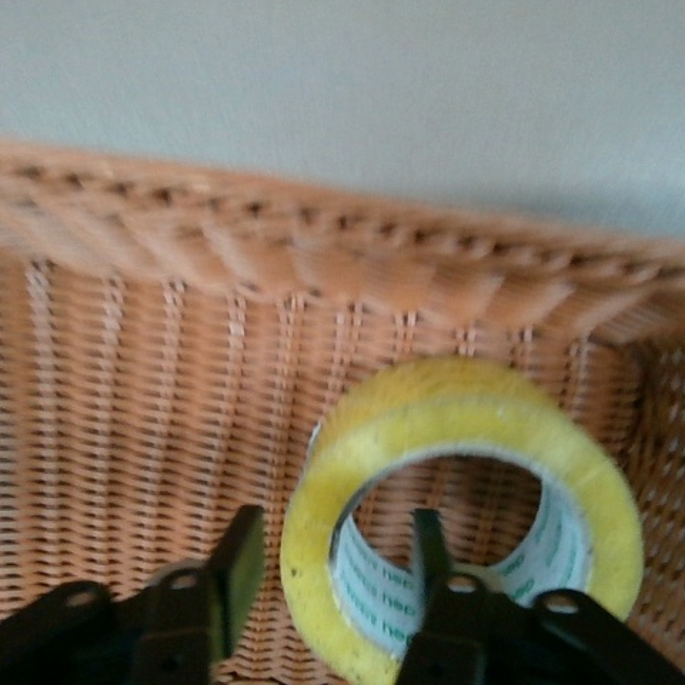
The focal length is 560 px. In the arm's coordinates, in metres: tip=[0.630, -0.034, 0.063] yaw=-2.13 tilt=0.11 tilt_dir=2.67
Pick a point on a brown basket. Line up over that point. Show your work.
Brown basket: at (140, 331)
Where the gripper would land: (337, 544)
Gap right in the image: about -0.075 m
Gap up in the image: about 0.061 m
Image right, in the arm's axes = (cos(yaw), sin(yaw)) = (cos(-2.13), sin(-2.13)) = (-0.531, -0.848)
Image up, in the arm's axes = (-sin(yaw), cos(yaw)) = (0.848, -0.531)
Move = gap right * image right + gap up * image up = -0.075 * (-0.531, -0.848) + 0.061 * (0.848, -0.531) = (0.092, 0.031) m
New position = tip + move = (0.630, -0.034) + (0.092, 0.031) = (0.722, -0.003) m
Length of the move = sqrt(0.092^2 + 0.031^2) = 0.097 m
Lined up before the move (within 0.02 m)? 0.097 >= 0.02, so no
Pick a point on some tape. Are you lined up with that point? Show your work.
Tape: at (356, 607)
Where the gripper would land: (337, 544)
Gap right in the image: about 0.005 m
Gap up in the image: about -0.029 m
Image right, in the arm's axes = (cos(yaw), sin(yaw)) = (cos(-2.13), sin(-2.13)) = (-0.531, -0.848)
Image up, in the arm's axes = (-sin(yaw), cos(yaw)) = (0.848, -0.531)
Move = gap right * image right + gap up * image up = 0.005 * (-0.531, -0.848) + (-0.029) * (0.848, -0.531) = (-0.027, 0.011) m
New position = tip + move = (0.630, -0.034) + (-0.027, 0.011) = (0.603, -0.023) m
Length of the move = sqrt((-0.027)^2 + 0.011^2) = 0.029 m
Lined up (within 0.02 m)? 0.029 >= 0.02, so no
